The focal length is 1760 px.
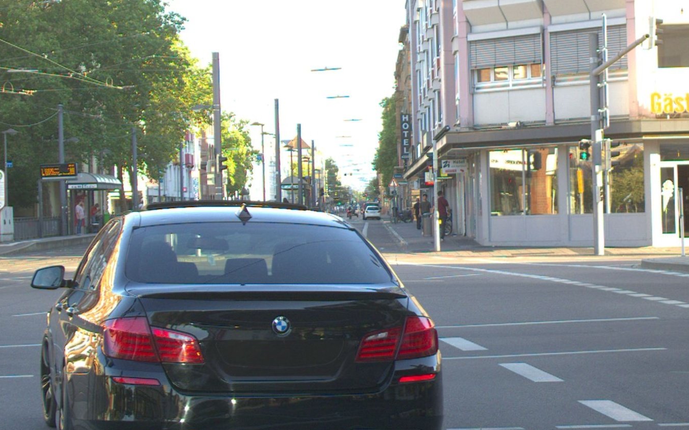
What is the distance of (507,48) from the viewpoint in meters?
55.4

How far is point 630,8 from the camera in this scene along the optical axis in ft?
171

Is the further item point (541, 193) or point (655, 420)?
point (541, 193)

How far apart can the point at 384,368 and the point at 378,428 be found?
0.89ft

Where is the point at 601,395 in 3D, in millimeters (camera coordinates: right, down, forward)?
(1951, 1361, 13288)

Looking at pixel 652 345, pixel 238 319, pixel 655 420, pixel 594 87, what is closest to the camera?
pixel 238 319

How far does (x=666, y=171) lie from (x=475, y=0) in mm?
8763

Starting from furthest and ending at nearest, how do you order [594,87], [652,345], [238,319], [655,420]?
[594,87]
[652,345]
[655,420]
[238,319]

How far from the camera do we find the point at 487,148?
60448mm

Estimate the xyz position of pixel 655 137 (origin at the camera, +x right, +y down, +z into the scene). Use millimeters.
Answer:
(9313, -2294, 52393)

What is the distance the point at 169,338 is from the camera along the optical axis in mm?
7560

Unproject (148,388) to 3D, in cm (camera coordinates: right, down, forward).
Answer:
(-84, 74, 761)

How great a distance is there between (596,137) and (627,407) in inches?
1604

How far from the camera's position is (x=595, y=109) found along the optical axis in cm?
5315

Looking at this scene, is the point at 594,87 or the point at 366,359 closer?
the point at 366,359

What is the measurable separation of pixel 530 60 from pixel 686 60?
10467mm

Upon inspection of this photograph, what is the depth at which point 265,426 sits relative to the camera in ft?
25.2

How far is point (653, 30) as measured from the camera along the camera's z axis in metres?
51.4

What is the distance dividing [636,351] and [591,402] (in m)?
3.94

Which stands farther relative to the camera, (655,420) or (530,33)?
(530,33)

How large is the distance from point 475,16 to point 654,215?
8926mm

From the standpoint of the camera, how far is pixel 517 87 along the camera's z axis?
55.4 metres

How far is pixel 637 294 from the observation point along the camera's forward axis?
77.7ft
